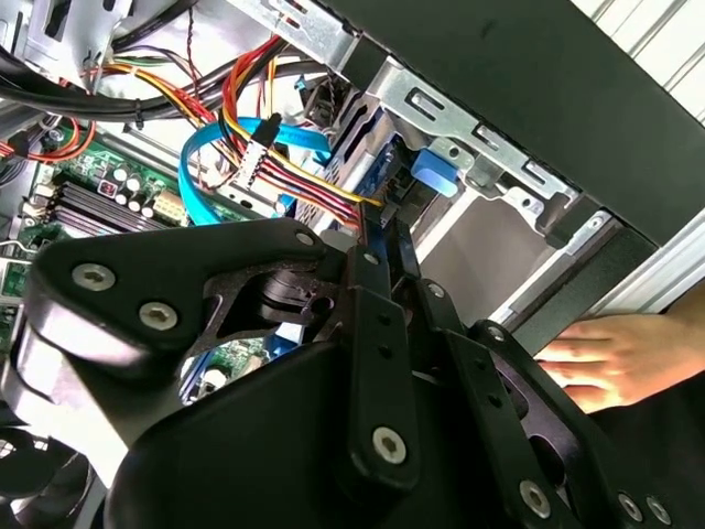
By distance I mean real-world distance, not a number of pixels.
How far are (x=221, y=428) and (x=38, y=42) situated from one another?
9.24 inches

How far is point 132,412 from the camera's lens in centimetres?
6.7

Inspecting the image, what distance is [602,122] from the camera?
0.131 metres

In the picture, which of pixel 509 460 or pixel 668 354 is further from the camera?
pixel 668 354

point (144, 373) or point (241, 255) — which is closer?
point (144, 373)

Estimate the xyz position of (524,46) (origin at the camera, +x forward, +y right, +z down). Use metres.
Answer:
(0.118, 0.048, -0.059)

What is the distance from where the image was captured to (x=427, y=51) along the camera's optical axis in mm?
118

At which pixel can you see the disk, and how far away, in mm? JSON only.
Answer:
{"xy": [369, 165], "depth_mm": 162}

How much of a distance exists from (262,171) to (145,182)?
18.6 cm

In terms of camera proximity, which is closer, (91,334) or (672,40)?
(91,334)

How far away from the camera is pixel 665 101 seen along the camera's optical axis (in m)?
0.129

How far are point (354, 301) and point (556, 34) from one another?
9.2cm

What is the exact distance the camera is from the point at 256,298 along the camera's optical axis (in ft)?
0.361

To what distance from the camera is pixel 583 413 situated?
102 mm

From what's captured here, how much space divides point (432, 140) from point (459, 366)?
0.084 metres

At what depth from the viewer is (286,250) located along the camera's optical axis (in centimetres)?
10.3

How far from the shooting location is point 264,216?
327 mm

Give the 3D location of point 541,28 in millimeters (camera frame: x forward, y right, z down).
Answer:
(116, 51, -63)
